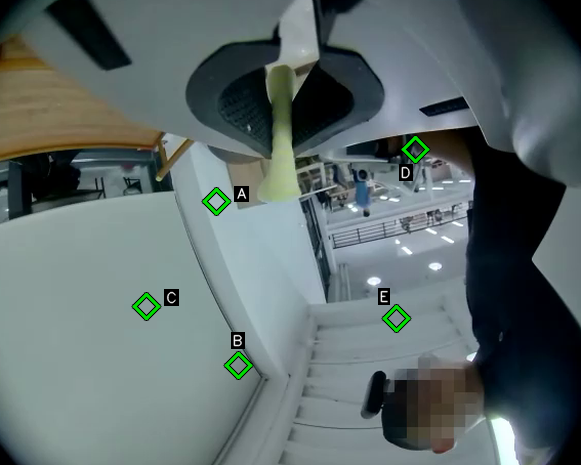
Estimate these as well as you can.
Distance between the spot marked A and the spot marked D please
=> 1010 millimetres
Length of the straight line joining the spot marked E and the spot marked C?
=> 2619 millimetres
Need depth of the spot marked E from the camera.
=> 1767 millimetres
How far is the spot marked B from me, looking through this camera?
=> 979 millimetres
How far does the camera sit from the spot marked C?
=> 546 millimetres
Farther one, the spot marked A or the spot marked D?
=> the spot marked A
